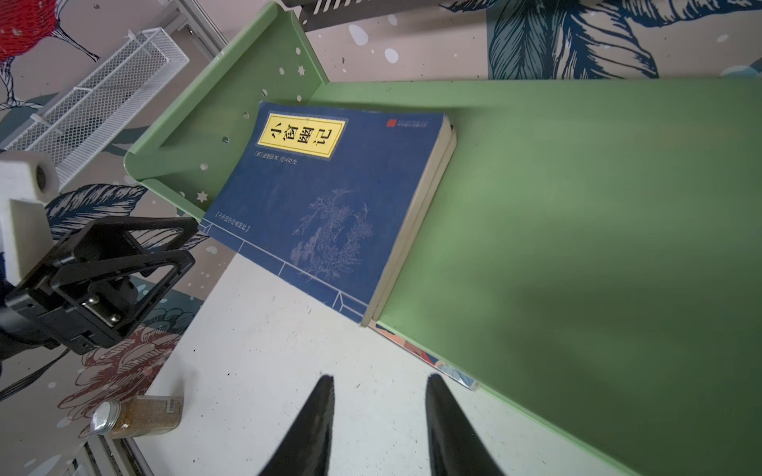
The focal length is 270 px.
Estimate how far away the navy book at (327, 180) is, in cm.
18.2
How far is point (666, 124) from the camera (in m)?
0.148
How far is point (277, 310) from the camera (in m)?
0.534
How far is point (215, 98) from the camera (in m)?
0.228
